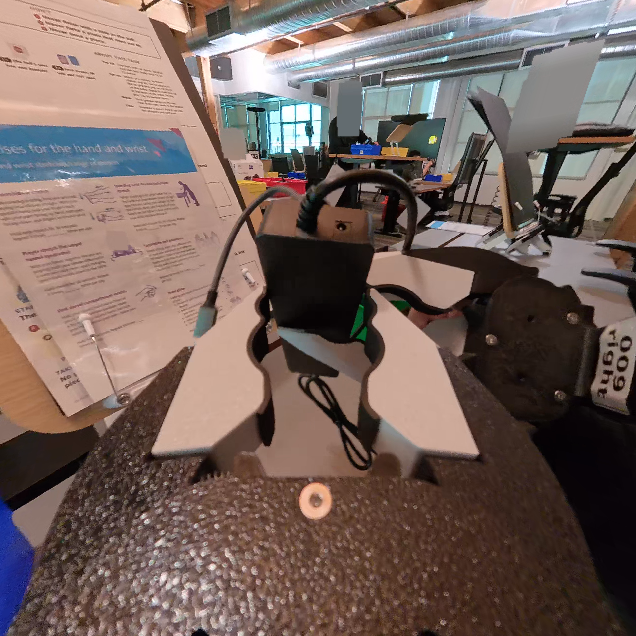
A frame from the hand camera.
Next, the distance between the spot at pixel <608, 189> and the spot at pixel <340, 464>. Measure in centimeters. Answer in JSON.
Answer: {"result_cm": 659.9}
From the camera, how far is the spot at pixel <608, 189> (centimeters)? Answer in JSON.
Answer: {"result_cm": 435.6}
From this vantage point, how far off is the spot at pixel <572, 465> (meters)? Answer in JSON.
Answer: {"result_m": 0.211}
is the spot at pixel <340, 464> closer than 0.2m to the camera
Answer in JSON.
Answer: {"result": false}
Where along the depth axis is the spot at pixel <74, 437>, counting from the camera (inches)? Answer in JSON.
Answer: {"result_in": 13.8}
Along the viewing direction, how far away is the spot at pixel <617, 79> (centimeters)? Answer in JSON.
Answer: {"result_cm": 449.9}
